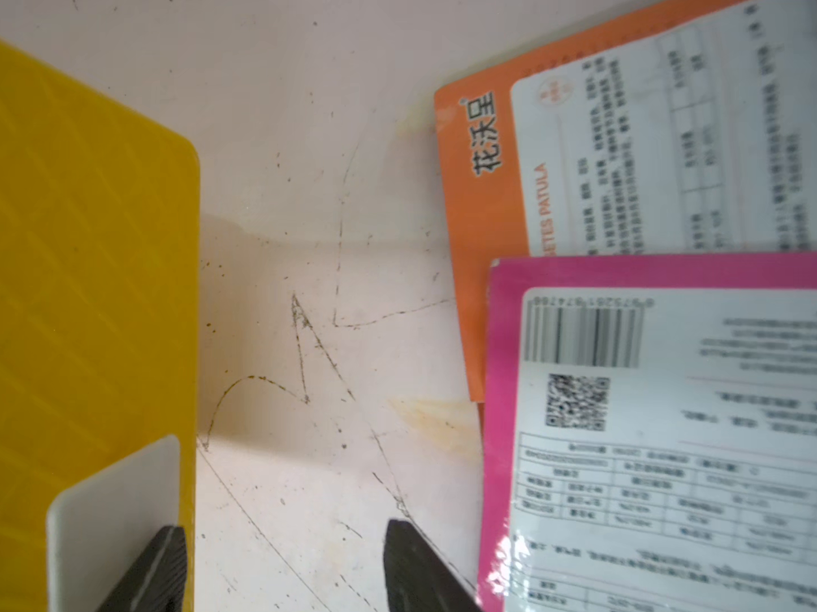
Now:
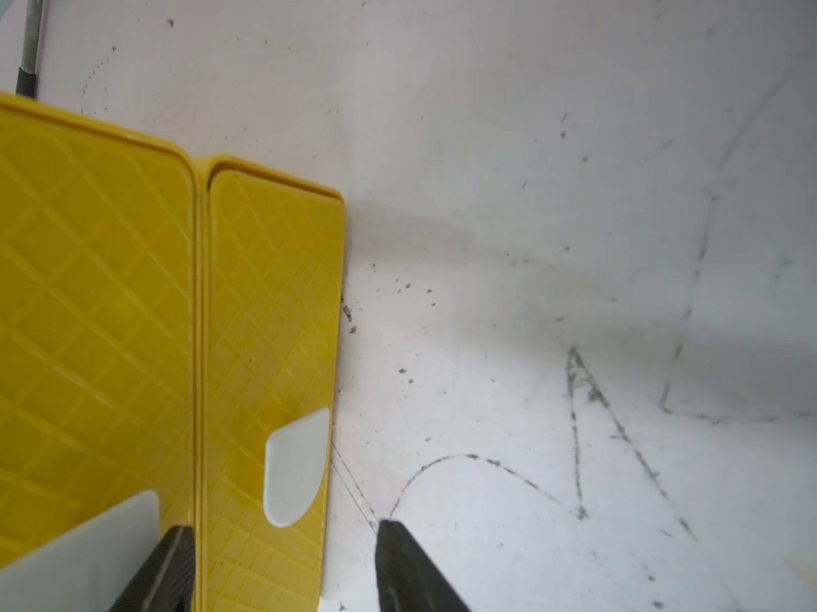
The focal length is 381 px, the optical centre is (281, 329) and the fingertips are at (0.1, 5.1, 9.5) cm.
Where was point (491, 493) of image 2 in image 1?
[263, 399]
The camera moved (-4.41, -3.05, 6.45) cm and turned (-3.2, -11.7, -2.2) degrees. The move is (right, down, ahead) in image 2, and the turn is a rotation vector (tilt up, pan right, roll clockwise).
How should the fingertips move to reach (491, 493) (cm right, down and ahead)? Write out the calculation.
Same point in image 1: (263, 399)
Lens distortion: small
Without the rotation = (263, 399) rotated by (3.2, 11.7, 2.2) degrees = (339, 379)
Shift in x = 339 - 491 = -152 px
Pixels from centre = 339 - 281 = 58 px
Depth = (focal length · move right - pixels from centre · move ahead) / shift = (381 · (-4.41) - 58 · 6.45) / (-152) = (-1680.21 - 374.1) / (-152) = -2054.31 / (-152) = 13.5 cm
Right of the camera ≈ 7.5 cm
Down from the camera ≈ 5.4 cm
From the fingertips = (right, down, depth) - fingertips = (7.5, 5.4, 13.5) - (0.1, 5.1, 9.5) = (7.4, 0.3, 4.0) cm
Between the fingers? no
